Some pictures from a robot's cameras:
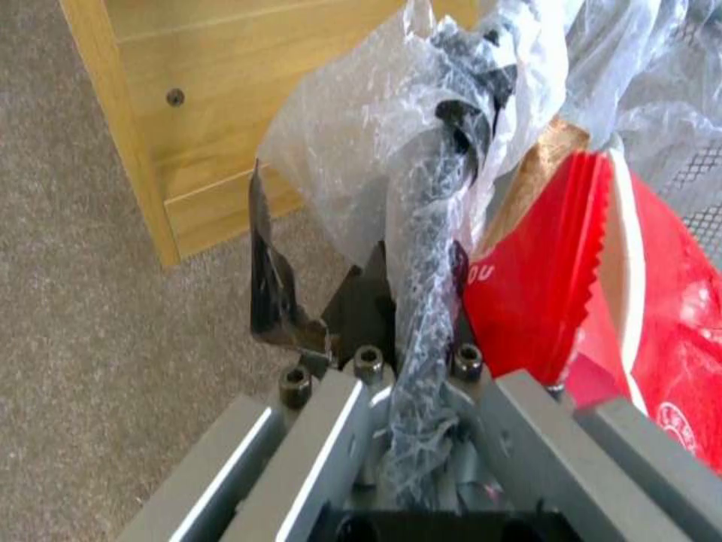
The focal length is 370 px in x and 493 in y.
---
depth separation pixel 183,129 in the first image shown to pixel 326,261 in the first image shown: 8 cm
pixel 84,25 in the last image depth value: 17 cm
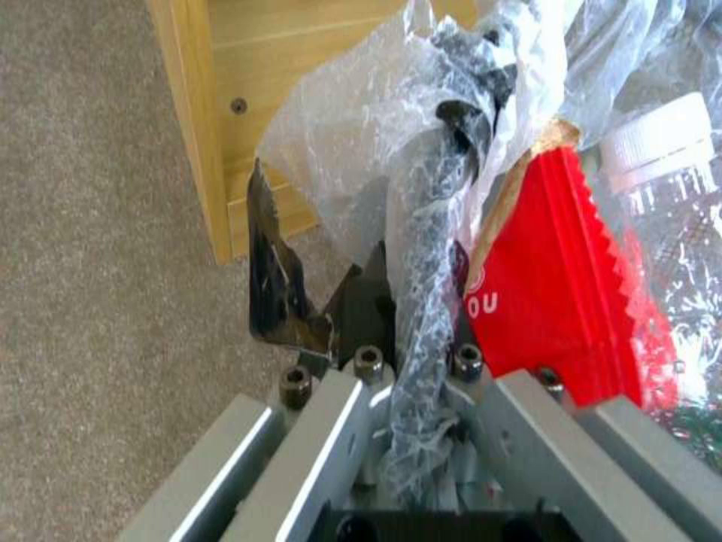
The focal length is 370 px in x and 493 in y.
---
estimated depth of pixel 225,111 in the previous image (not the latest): 34 cm
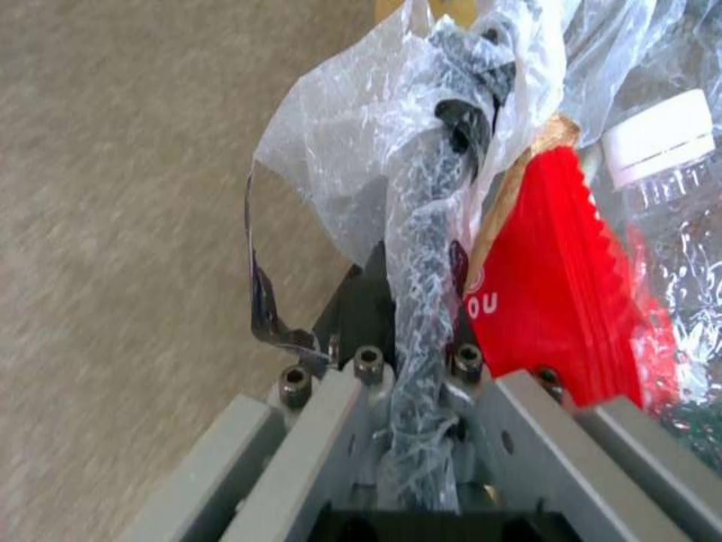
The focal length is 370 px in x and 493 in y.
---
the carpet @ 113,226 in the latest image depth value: 32 cm
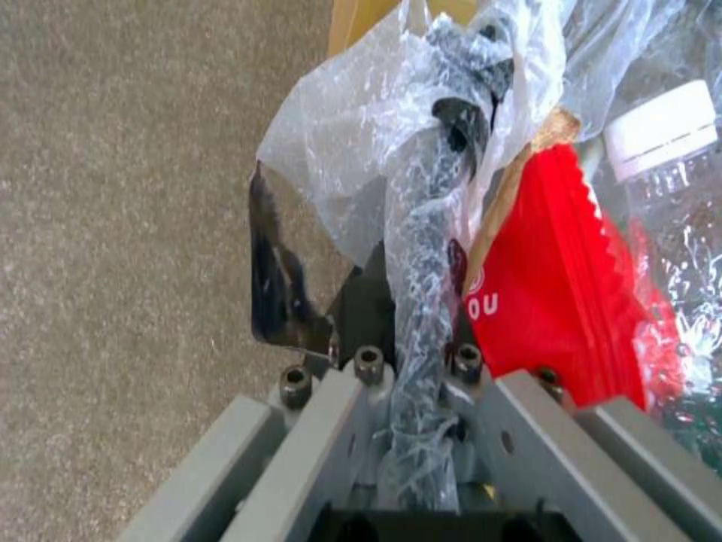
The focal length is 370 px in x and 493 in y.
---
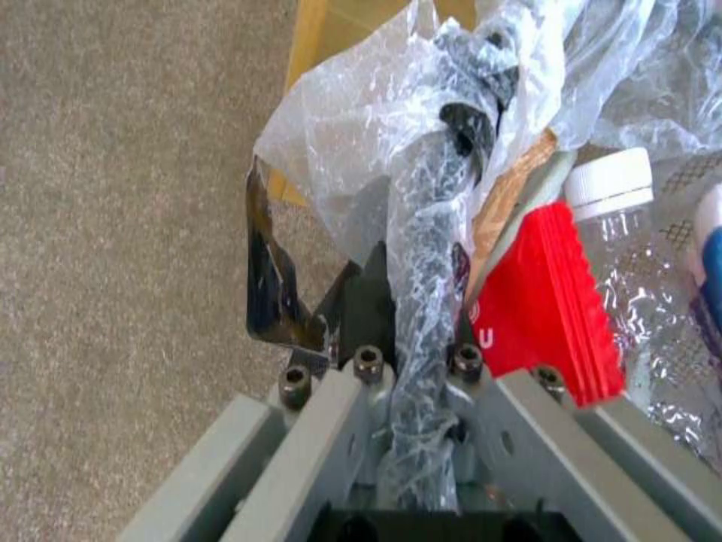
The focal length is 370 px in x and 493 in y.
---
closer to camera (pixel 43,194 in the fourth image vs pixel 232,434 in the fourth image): pixel 232,434 in the fourth image
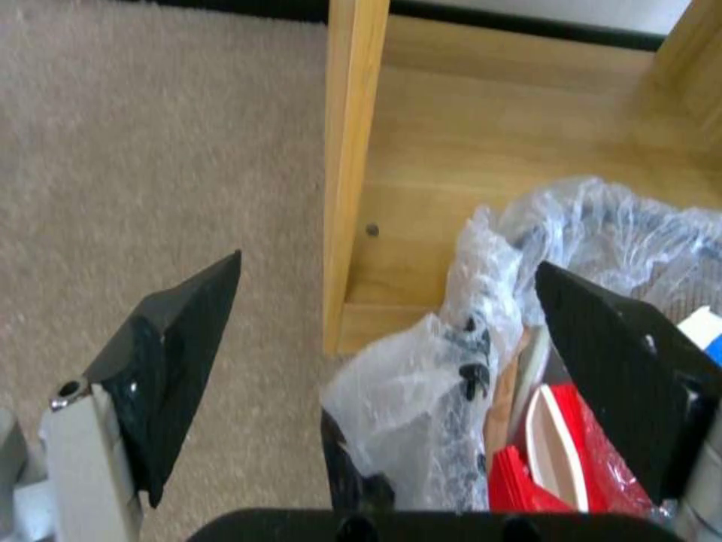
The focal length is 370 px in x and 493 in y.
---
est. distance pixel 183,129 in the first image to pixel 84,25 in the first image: 16 cm
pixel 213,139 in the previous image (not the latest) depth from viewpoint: 38 cm
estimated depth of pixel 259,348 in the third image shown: 33 cm
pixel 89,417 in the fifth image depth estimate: 29 cm
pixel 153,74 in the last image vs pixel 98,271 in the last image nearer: pixel 98,271 in the last image
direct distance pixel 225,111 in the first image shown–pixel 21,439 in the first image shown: 26 cm
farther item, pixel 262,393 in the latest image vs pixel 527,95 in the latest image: pixel 527,95 in the latest image
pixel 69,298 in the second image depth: 32 cm
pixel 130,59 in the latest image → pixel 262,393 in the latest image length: 46 cm
